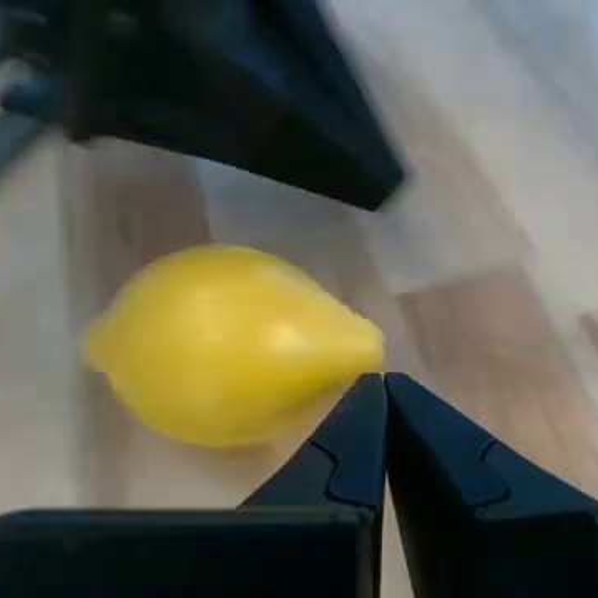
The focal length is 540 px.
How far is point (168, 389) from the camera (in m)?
0.108
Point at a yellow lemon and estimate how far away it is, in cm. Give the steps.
Location: (223, 341)
Edges: (164, 433), (299, 269)
Apparent span = √((299 - 164)² + (433 - 269)²) = 212 px
Real span ≈ 4.5 cm
Depth = focal length · real span / apparent span = 540 · 4.5 / 212 = 11.5 cm
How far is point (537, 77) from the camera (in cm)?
20.4
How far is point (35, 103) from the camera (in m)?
0.191
